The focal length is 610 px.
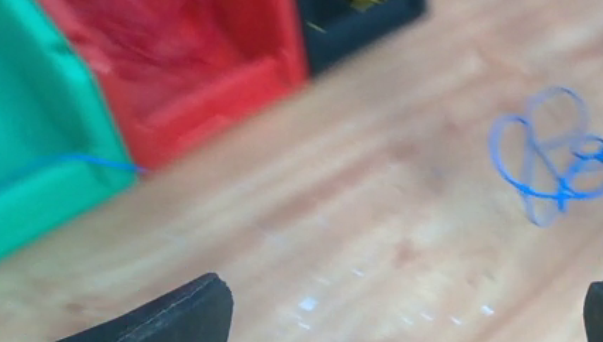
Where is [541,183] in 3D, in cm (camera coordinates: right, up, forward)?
(18.8, -0.9, 45.5)

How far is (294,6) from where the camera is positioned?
14.46 inches

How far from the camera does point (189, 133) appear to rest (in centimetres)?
35.5

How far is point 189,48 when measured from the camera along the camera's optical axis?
41.4 cm

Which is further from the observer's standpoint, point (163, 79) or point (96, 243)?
point (163, 79)

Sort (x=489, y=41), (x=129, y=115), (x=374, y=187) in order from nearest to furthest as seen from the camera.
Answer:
(x=129, y=115) → (x=374, y=187) → (x=489, y=41)

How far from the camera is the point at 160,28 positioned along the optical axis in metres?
0.413

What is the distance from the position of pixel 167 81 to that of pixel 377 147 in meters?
0.142

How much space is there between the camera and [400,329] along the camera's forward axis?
0.378 m

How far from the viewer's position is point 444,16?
0.493 meters

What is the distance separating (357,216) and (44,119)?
18.9 centimetres

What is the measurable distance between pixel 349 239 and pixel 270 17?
0.144m

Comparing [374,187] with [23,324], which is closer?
[23,324]

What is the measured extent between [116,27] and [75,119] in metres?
0.099

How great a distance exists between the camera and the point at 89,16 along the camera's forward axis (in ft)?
1.319

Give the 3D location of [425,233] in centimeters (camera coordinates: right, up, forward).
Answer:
(8.6, -4.3, 40.9)

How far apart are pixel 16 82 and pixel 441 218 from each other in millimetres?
269

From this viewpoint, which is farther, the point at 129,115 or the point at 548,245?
the point at 548,245

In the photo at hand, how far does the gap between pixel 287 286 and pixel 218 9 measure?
183 mm

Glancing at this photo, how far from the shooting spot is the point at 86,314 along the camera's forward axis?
337mm

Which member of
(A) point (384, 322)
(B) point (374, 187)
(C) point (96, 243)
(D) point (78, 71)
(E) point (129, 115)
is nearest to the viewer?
(D) point (78, 71)

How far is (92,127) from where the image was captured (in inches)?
12.46

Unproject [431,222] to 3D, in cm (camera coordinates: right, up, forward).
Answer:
(9.0, -3.6, 41.4)
